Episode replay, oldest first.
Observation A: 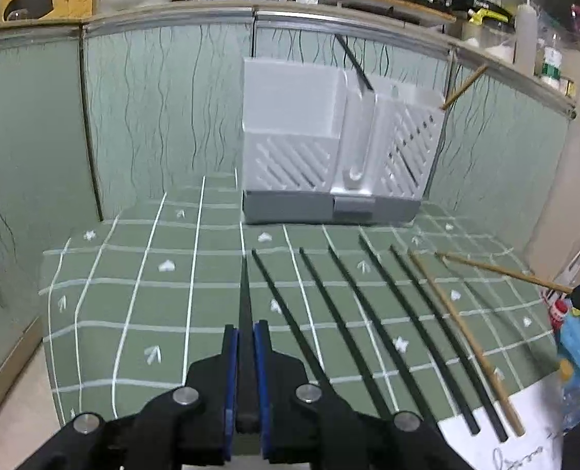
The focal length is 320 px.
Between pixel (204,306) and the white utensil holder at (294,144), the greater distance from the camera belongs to the white utensil holder at (294,144).
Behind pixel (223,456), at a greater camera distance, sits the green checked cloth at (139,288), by 18 centimeters.
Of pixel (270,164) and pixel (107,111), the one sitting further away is pixel (107,111).
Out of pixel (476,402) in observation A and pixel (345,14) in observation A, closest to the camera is pixel (476,402) in observation A.
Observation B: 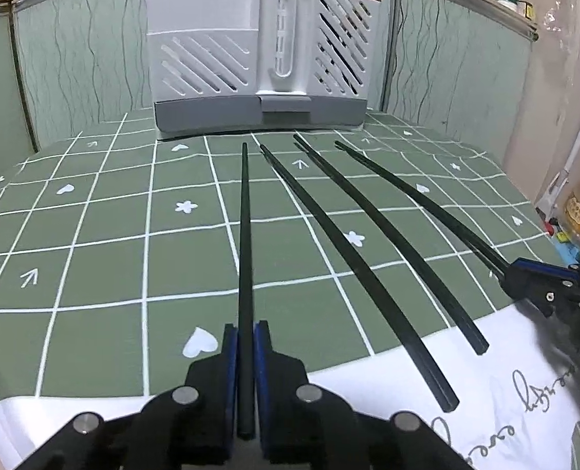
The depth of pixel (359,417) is 7 centimeters.
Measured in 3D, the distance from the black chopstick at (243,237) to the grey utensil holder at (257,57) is 20 centimeters.
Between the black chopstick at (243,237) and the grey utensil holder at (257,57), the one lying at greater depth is the grey utensil holder.
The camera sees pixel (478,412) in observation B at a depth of 11 centimeters.
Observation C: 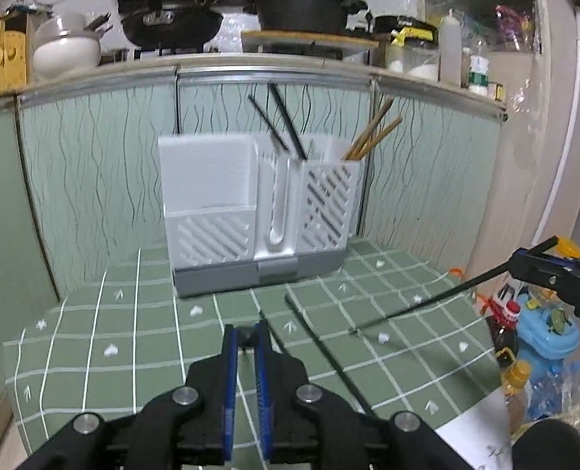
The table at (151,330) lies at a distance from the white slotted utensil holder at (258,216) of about 18 centimeters.
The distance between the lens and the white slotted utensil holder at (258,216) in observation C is 36 centimeters.
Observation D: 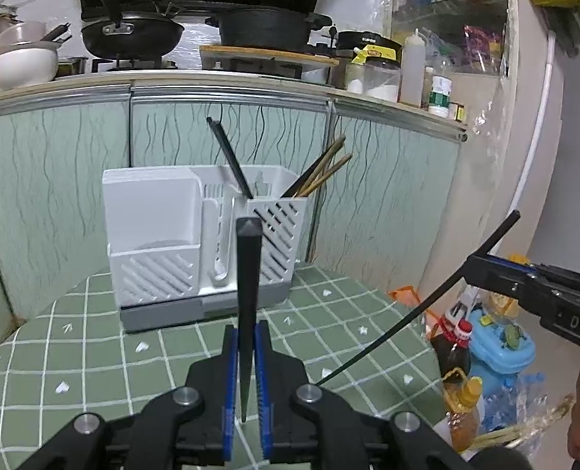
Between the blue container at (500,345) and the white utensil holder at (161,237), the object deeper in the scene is the blue container.
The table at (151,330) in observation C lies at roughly 31 centimeters from the camera.
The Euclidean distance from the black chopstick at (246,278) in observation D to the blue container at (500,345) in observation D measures 94 centimeters.
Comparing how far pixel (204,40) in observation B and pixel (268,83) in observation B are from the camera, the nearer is pixel (204,40) in observation B.
